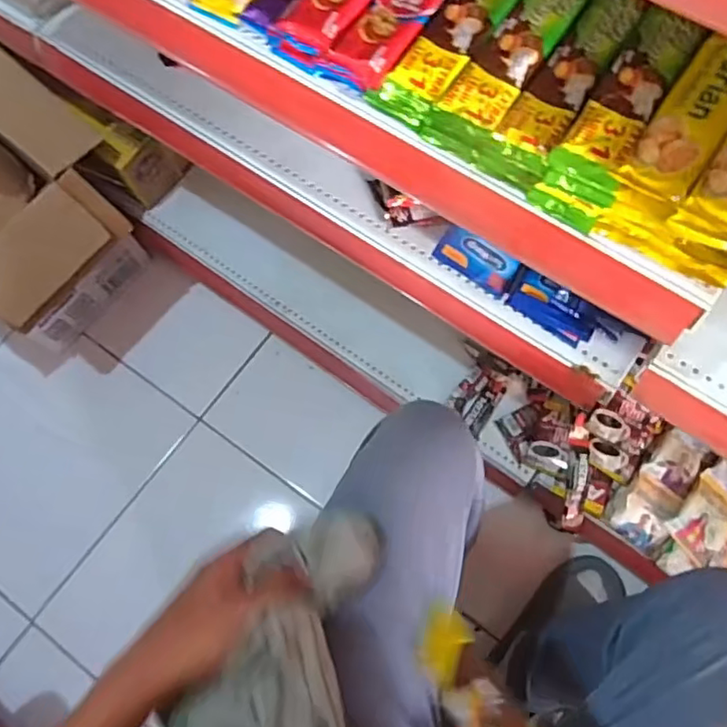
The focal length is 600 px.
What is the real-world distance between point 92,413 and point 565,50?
3.375 feet

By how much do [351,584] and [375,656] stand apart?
57mm

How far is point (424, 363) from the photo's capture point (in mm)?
950

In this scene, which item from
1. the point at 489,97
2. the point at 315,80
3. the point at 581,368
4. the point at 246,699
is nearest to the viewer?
the point at 246,699

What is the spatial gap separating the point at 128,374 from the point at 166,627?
2.832 feet

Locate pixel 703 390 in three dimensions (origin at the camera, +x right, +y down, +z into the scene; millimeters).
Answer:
(306, 24, 518)

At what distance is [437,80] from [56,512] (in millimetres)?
1033

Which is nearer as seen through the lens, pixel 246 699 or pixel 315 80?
pixel 246 699

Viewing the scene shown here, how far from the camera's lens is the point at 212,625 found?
387 millimetres

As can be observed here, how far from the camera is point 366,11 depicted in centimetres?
49.1

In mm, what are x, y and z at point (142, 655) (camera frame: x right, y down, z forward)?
(-132, 176, 370)

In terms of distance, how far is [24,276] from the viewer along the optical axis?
0.93 meters

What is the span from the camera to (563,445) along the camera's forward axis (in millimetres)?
861

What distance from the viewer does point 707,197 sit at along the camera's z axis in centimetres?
36.3

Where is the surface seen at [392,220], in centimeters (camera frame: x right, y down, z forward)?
(3.6, -16.3, 68.8)

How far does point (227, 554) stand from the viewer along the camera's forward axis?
0.42 metres

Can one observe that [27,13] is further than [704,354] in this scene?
Yes

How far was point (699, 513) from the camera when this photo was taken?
0.80 m

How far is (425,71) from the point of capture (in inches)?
18.29

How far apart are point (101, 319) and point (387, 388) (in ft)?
1.96

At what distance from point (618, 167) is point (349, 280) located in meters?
0.62

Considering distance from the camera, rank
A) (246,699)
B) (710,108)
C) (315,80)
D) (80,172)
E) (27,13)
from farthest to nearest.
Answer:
1. (80,172)
2. (27,13)
3. (315,80)
4. (710,108)
5. (246,699)

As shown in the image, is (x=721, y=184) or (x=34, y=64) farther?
(x=34, y=64)
